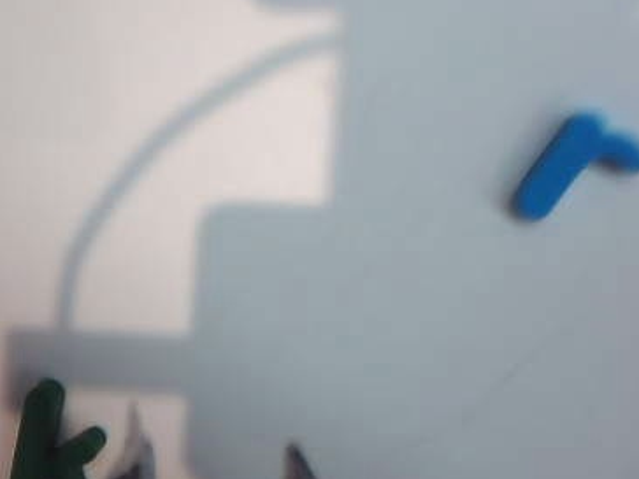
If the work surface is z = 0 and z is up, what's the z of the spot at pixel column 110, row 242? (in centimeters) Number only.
0.0
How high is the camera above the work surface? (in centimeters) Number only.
16.3
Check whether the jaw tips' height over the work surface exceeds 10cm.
No.
